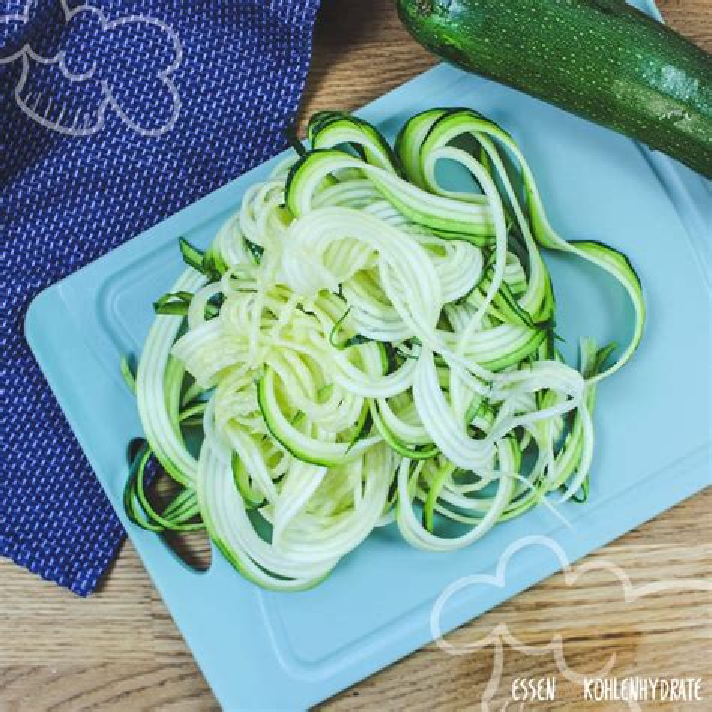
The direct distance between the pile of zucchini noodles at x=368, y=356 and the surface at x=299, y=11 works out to 16.8 centimeters.
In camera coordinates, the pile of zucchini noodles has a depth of 70.9 centimeters.
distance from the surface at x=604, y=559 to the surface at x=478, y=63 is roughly 23.8 centimeters
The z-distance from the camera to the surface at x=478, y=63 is 71.4 centimeters.
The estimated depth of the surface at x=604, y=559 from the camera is 76.0 centimeters.
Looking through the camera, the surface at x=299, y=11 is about 74.9 centimeters away.
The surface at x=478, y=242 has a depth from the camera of 71.5 centimeters.
